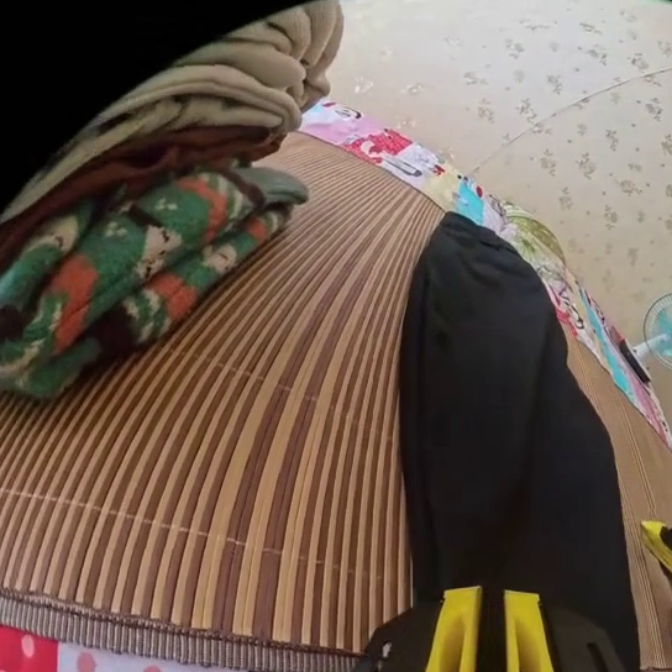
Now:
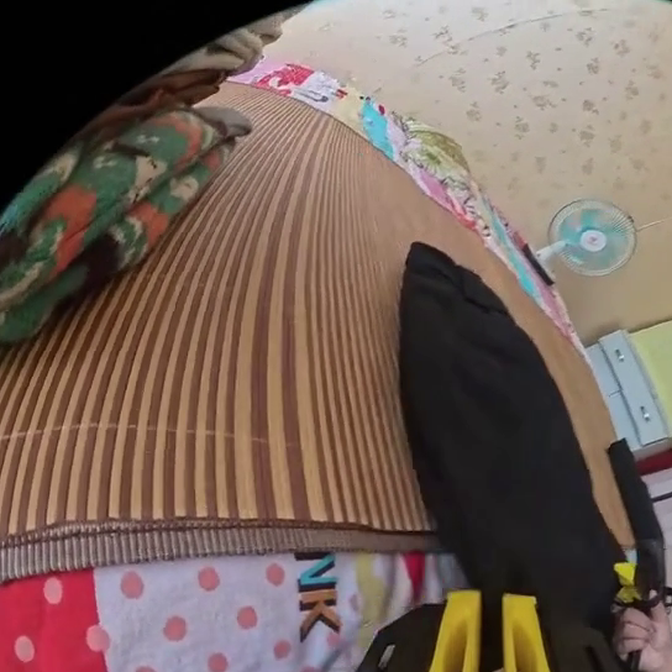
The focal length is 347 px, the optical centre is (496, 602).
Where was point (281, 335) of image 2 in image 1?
[293, 426]
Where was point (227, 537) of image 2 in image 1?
[174, 644]
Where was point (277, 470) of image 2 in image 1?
[245, 578]
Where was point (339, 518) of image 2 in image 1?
[305, 639]
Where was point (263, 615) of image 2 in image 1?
out of view
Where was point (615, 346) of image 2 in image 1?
out of view
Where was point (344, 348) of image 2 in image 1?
[368, 443]
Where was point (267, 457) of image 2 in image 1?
[238, 563]
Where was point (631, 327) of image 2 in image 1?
out of view
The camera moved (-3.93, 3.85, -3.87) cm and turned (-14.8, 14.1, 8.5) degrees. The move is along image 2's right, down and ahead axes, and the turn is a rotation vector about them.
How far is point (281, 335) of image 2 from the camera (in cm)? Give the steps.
In image 1: (293, 426)
Lens distortion: too large to triangulate
Depth by eye ≈ 13.5 cm
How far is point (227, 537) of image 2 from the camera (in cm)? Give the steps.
In image 1: (174, 644)
Lens distortion: too large to triangulate
Depth by eye ≈ 10.8 cm
